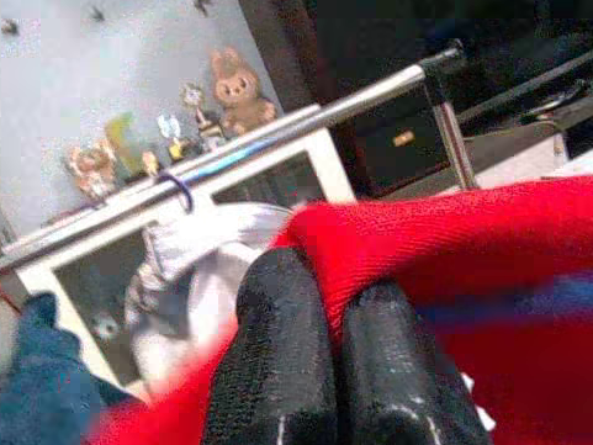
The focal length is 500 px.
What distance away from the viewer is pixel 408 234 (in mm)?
80

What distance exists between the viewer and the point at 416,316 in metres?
0.071

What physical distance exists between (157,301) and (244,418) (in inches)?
19.41

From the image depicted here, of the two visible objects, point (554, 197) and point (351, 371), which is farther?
point (554, 197)

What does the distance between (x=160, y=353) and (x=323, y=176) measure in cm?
59.6

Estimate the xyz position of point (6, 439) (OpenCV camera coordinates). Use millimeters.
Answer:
(-230, 172, 387)

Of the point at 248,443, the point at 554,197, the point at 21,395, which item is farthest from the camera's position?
the point at 21,395

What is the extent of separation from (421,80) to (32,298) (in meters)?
0.489

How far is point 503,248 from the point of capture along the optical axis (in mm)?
89

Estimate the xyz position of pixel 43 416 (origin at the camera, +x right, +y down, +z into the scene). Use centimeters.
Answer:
(-20.2, 15.4, 39.1)

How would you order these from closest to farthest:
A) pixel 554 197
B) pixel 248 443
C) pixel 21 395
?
pixel 248 443
pixel 554 197
pixel 21 395

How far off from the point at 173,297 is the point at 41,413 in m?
0.168

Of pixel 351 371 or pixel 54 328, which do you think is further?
pixel 54 328

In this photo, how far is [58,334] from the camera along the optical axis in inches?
18.23

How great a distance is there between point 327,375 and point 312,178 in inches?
40.18

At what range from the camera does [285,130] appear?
54.1cm

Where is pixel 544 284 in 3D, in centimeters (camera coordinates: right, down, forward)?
(4.8, 1.2, 9.8)

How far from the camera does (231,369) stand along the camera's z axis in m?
0.064

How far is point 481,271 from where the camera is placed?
9.1 centimetres

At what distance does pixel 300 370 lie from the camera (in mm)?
61

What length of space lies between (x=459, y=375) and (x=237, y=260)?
422 millimetres

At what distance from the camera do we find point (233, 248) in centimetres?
48.3
